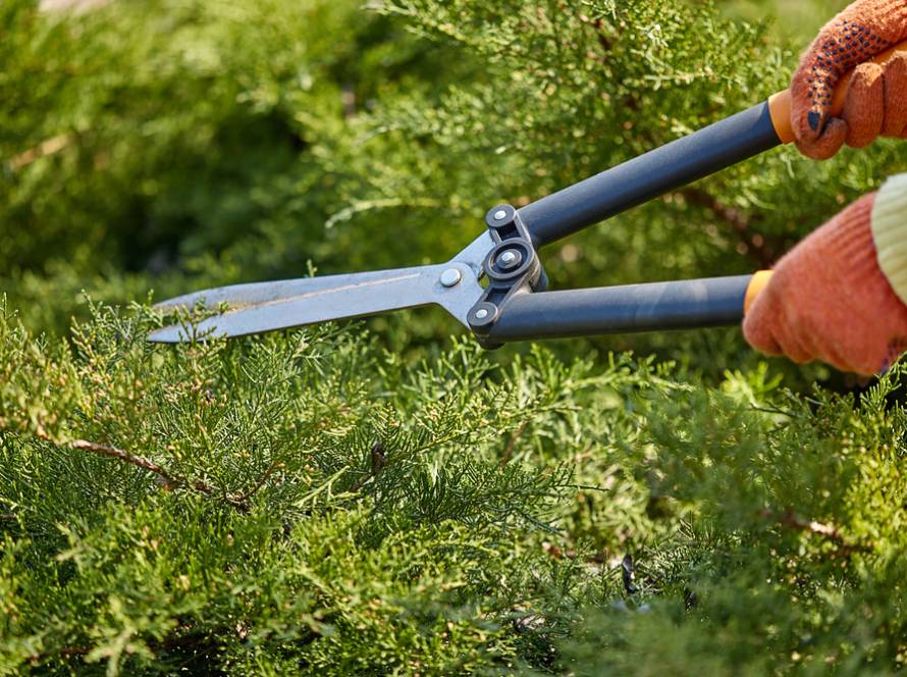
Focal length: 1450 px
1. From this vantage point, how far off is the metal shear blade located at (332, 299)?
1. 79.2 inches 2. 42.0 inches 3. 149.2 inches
2.
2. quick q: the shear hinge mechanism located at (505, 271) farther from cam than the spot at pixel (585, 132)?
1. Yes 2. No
2.
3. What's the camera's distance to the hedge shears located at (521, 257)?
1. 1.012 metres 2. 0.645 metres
1.
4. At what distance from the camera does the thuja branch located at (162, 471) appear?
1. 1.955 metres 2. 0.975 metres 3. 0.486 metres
2.
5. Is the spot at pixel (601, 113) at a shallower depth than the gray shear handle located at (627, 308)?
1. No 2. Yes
1.
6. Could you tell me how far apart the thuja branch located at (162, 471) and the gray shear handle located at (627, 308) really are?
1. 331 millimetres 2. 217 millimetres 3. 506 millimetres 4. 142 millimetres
1.
